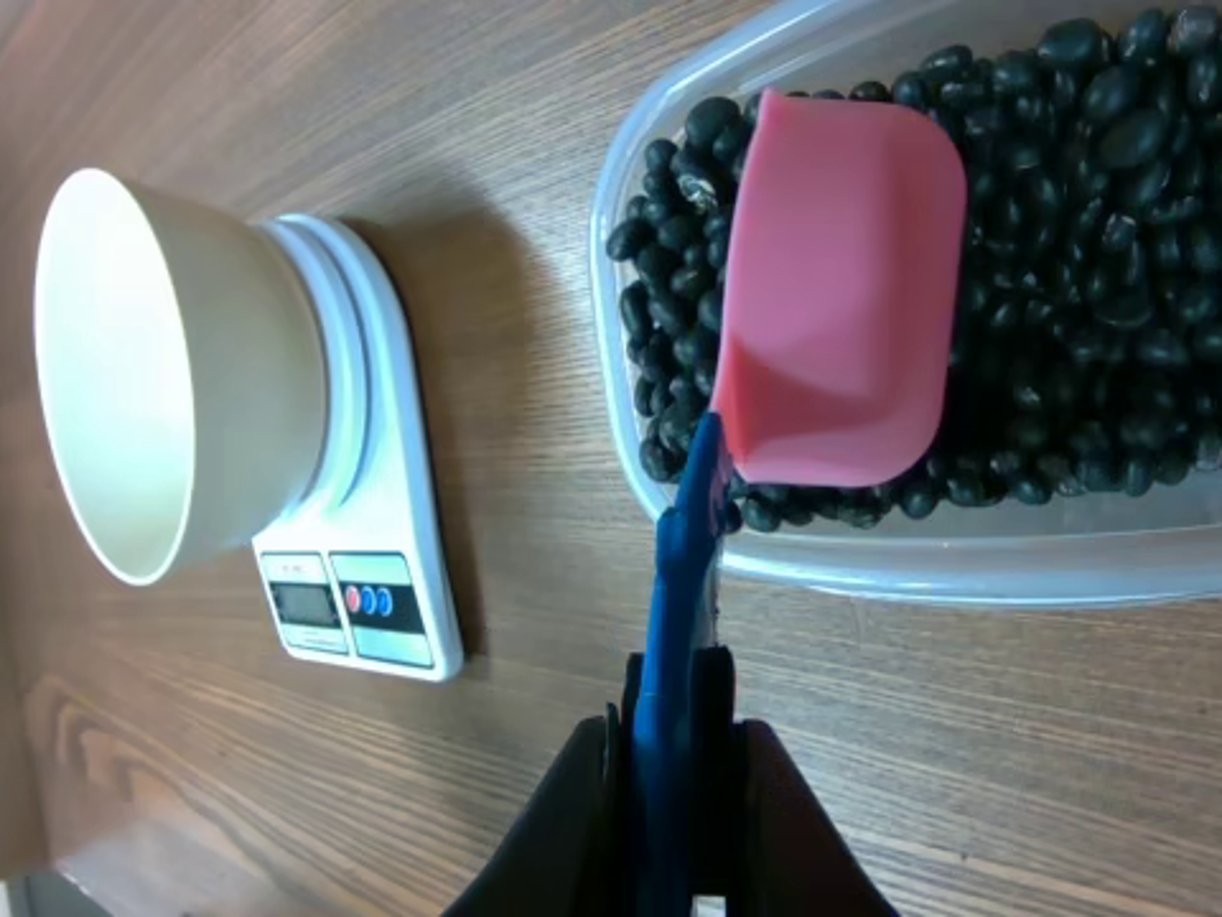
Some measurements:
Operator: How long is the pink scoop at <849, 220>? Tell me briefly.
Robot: That's around 0.064 meters.
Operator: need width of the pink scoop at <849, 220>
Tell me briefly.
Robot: Best guess: 0.038 meters.
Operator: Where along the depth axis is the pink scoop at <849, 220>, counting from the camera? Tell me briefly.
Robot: I'd estimate 0.132 meters.
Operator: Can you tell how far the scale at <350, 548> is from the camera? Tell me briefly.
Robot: 0.384 meters from the camera.
